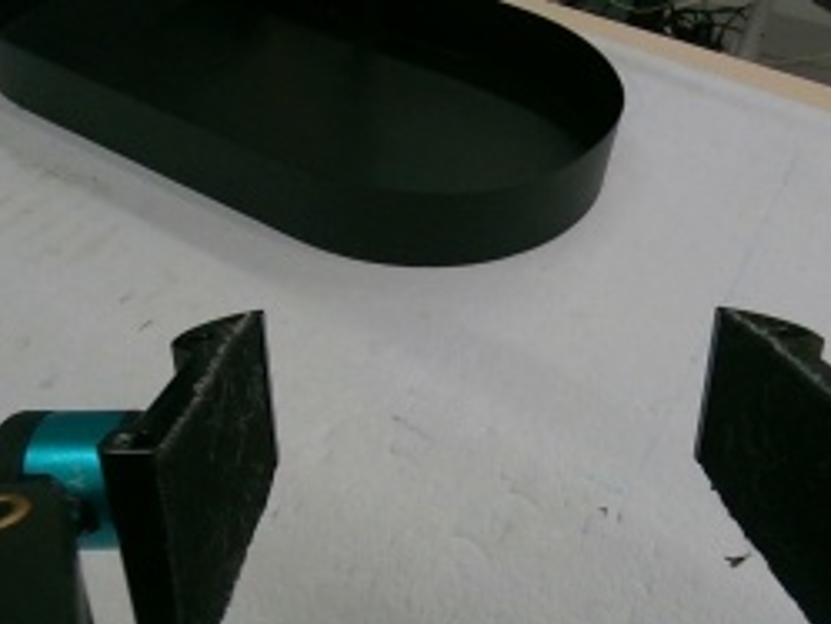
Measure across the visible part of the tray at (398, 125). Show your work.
Physical span ~ 20.5 cm
Edge pixels: (85, 133), (612, 133)
Span in pixels = 612 - 85 = 527 px
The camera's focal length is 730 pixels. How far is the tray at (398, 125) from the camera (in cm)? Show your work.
Distance from the camera = focal length * physical span / span in pixels = 730 * 20.5 / 527 = 28.4 cm
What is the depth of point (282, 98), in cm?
31.3
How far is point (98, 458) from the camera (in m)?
0.073
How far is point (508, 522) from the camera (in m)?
0.182
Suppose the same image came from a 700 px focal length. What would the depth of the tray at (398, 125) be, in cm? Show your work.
Distance from the camera = focal length * physical span / span in pixels = 700 * 20.5 / 527 = 27.2 cm
